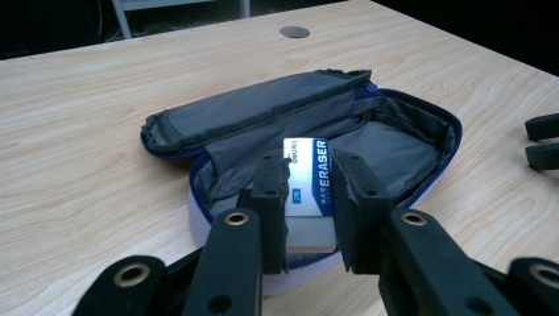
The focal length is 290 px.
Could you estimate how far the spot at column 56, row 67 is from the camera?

34.6 cm

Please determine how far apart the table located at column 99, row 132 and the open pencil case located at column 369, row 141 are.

25.6 cm

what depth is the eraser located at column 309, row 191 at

10.1 cm

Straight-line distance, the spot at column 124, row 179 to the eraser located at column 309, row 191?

18.9 cm

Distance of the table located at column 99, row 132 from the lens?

27.0 cm

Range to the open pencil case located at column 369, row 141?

26.9 cm

